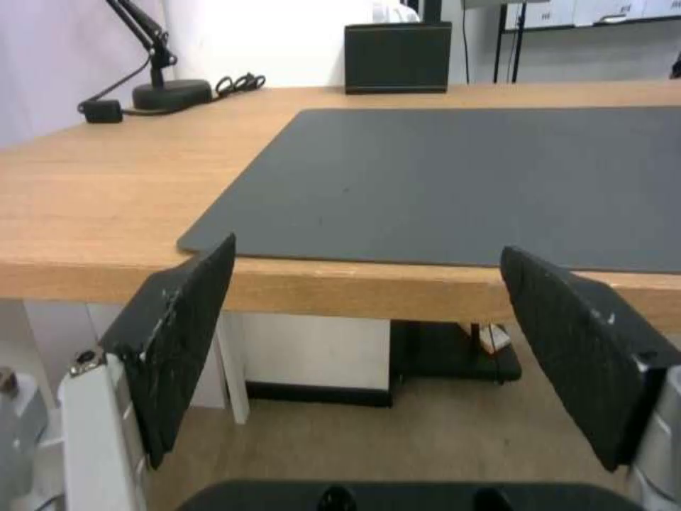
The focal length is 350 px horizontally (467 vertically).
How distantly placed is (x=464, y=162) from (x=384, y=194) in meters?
0.11

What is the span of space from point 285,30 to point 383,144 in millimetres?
512

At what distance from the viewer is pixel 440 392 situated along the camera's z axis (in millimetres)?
1163

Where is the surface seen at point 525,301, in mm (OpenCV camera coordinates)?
(61, 11, 113)

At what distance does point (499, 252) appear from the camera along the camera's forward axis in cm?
23.0

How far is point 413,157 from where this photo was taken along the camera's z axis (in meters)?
0.38

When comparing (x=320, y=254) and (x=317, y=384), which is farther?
(x=317, y=384)

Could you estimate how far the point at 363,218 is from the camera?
0.27 meters

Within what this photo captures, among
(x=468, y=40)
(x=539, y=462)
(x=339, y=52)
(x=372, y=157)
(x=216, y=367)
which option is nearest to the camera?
(x=372, y=157)

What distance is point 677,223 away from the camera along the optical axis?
0.25 metres

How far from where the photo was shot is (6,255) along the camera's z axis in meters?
0.26

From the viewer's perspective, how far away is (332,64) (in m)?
0.81

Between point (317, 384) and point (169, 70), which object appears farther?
point (317, 384)

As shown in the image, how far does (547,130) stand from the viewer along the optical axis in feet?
1.45

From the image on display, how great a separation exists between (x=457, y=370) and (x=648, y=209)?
0.95 m

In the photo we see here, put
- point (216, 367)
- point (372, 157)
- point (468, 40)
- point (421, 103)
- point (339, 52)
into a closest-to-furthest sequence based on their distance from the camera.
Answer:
point (372, 157), point (421, 103), point (339, 52), point (216, 367), point (468, 40)

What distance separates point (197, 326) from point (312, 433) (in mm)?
1052

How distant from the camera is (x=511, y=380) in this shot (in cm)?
114.7

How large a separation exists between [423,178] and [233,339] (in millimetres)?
891

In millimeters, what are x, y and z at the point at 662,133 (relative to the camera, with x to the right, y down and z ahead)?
(390, -111, 412)

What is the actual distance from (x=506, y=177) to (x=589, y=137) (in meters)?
0.18

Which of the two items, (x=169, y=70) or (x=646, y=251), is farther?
(x=169, y=70)

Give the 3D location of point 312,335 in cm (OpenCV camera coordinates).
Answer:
(-8.6, 18.5, 108.2)
